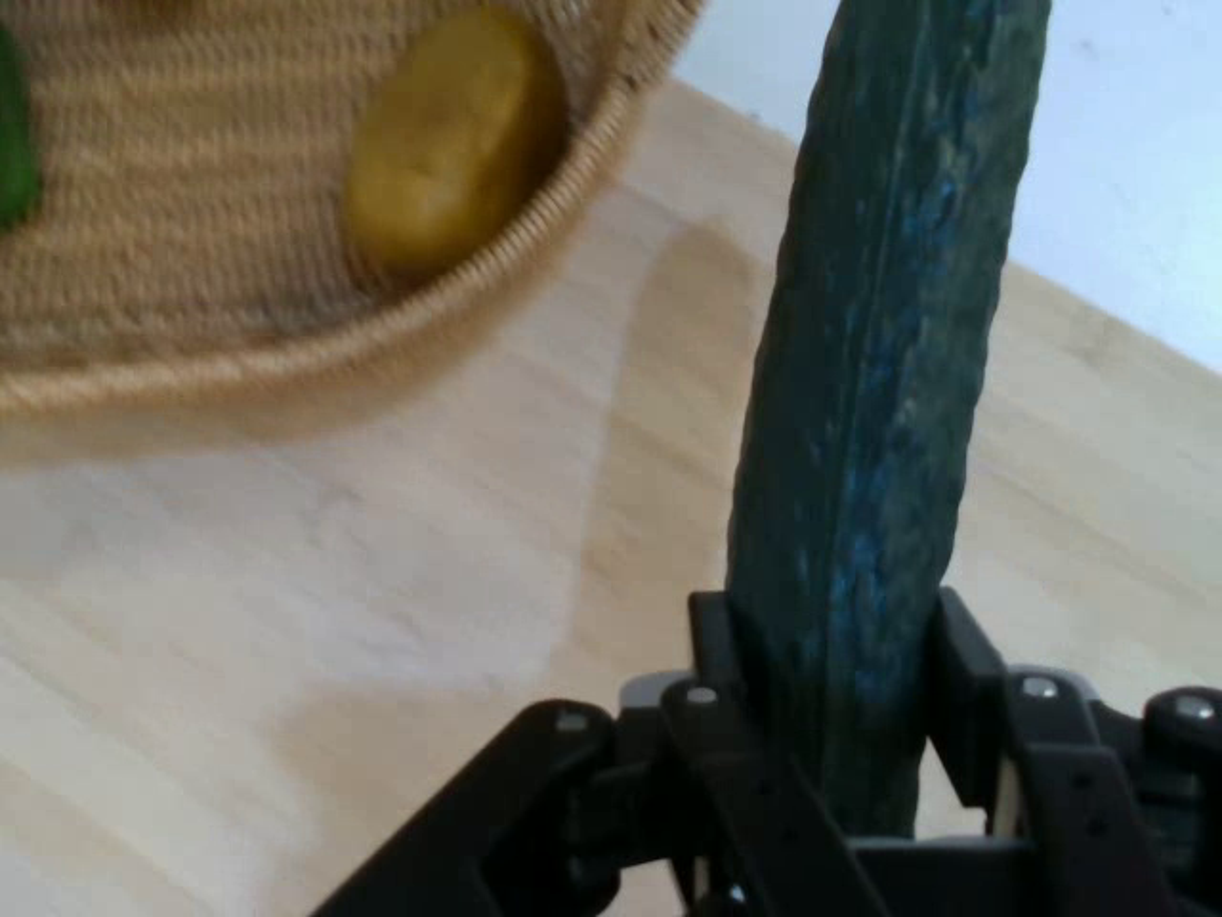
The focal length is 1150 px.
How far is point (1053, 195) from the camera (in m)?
0.395
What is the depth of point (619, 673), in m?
0.346
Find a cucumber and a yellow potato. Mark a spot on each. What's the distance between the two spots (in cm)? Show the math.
Cucumber: pixel (888, 383), depth: about 15.8 cm
Yellow potato: pixel (451, 136), depth: about 34.1 cm
Offset in the image plane: about 12.0 cm
Depth offset = 34.1 - 15.8 = 18.3 cm
Distance = sqrt(offset in the image plane^2 + depth offset^2) = sqrt(12.0^2 + 18.3^2) = 21.9 cm
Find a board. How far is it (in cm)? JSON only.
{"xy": [382, 612], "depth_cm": 35.1}
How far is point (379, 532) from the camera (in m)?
0.358
